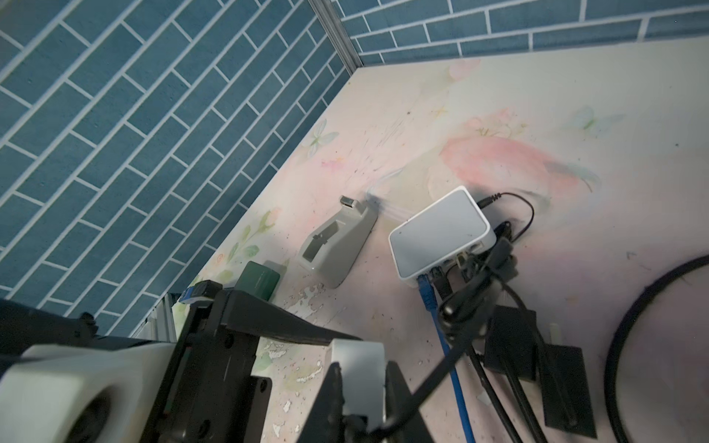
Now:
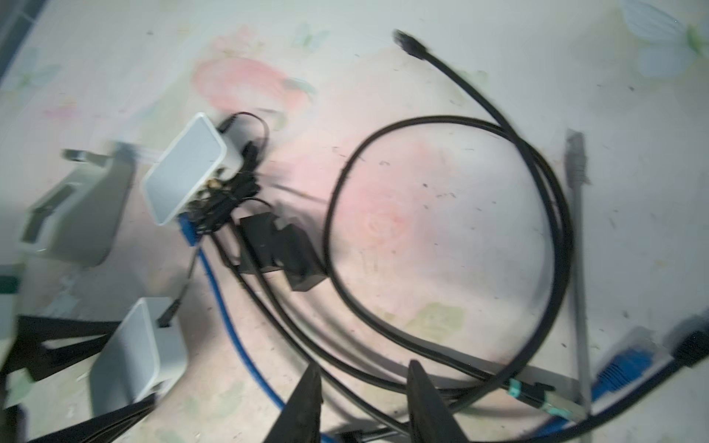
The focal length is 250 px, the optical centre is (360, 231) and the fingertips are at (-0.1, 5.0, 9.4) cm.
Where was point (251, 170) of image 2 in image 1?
[508, 252]
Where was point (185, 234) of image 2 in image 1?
[422, 296]
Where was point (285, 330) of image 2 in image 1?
out of view
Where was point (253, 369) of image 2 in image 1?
out of view
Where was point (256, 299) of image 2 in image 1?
[497, 404]
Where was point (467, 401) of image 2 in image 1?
out of view
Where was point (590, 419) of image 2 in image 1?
out of view
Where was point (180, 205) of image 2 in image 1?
[425, 268]
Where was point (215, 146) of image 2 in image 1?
[478, 221]
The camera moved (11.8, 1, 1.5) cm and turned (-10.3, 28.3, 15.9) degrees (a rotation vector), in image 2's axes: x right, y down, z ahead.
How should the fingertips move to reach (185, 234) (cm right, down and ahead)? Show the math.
Same point in image 1: (422, 296)
Lens distortion: small
Without the rotation = (422, 296) rotated by (10.3, -28.3, -15.9) degrees = (306, 247)
Parallax in x = 306 - 185 = 121 px
Pixels from centre = 306 - 360 = -54 px
Depth = (focal length × move right - pixels from centre × move ahead) / parallax = (250 × 11.8 - (-54) × 1.5) / 121 = (2950 - (-81)) / 121 = 3031 / 121 = 25.0 cm
Right of the camera = (x - centre x) × depth / focal length = (185 - 360) × 25.0 / 250 = -17.5 cm
Down from the camera = (y - centre y) × depth / focal length = (234 - 231) × 25.0 / 250 = 0.3 cm
From the fingertips = (right, down, depth) - fingertips = (-17.5, 0.3, 25.0) - (-0.1, 5.0, 9.4) = (-17.4, -4.7, 15.6) cm
Between the fingers? no
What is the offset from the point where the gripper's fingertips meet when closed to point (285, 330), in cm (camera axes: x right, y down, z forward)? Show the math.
Same point in image 1: out of view, so can't triangulate
Depth ≈ 21.8 cm
Right of the camera ≈ -6.6 cm
Down from the camera ≈ 8.1 cm
From the fingertips = (right, down, depth) - fingertips = (-6.6, 8.1, 21.8) - (-0.1, 5.0, 9.4) = (-6.5, 3.1, 12.4) cm
Between the fingers? no
